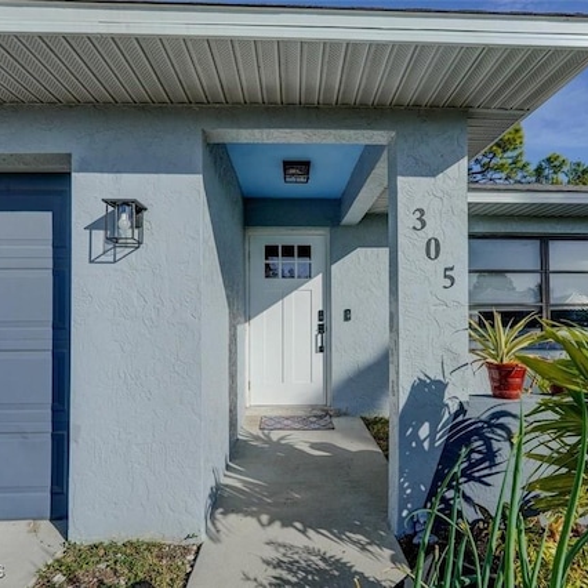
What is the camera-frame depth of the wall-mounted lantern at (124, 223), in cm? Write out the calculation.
Opposite edges: (124, 198), (124, 247)
Physical size across the view ≈ 30.3 cm
Size in pixels = 247 − 198 = 49 px
Focal length ≈ 470 px
Depth = focal length × physical size ÷ size in pixels = 470 × 30.3 ÷ 49 = 290.6 cm
